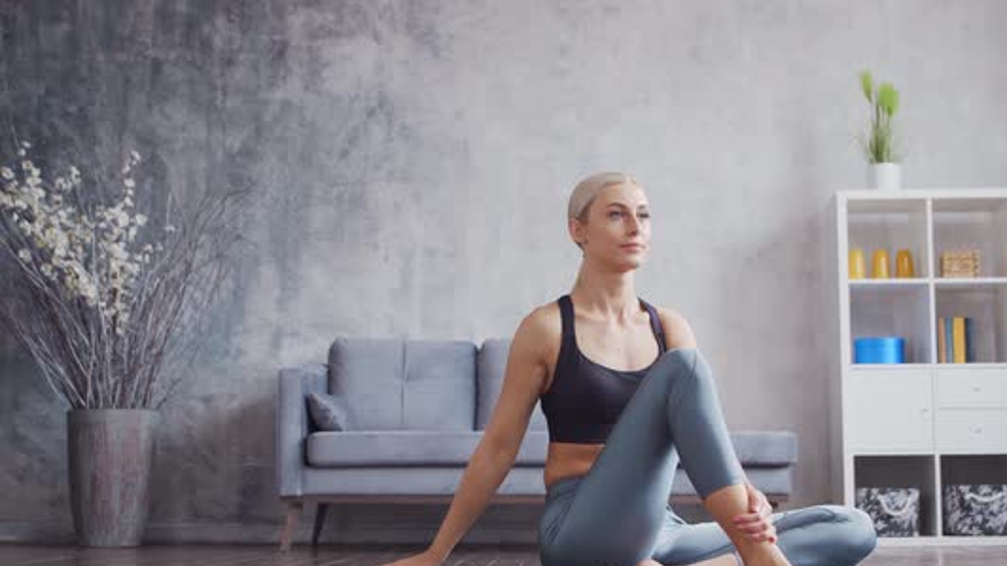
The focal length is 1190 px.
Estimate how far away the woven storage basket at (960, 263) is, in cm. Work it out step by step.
Endpoints: (939, 263), (981, 263)
Actual size ~ 19.6 cm
Size in pixels = 981 - 939 = 42 px
Distance = focal length * actual size / size in pixels = 1190 * 19.6 / 42 = 555.3 cm
